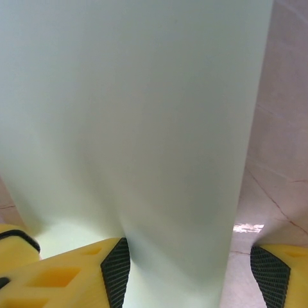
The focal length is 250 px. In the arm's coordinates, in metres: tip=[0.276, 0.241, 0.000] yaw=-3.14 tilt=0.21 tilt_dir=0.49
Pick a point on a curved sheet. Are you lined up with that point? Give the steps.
Curved sheet: pixel (129, 115)
Going straight down, the gripper lands at: (194, 249)
Error right in the image ≈ -0.017 m
Error up in the image ≈ 0.052 m
Image right, in the arm's axes = (cos(yaw), sin(yaw)) = (cos(-3.14), sin(-3.14)) = (-1.000, -0.002)
Image up, in the arm's axes = (-sin(yaw), cos(yaw)) = (0.002, -1.000)
Move = error right · image right + error up · image up = -0.017 · (-1.000, -0.002) + 0.052 · (0.002, -1.000) = (0.017, -0.052) m
Goal = tip + move = (0.276, 0.241) + (0.017, -0.052) = (0.293, 0.189) m
Distance to move = √(0.017² + (-0.052)²) = 0.055 m
Lined up (within 0.02 m)? 0.055 ≥ 0.02, so no
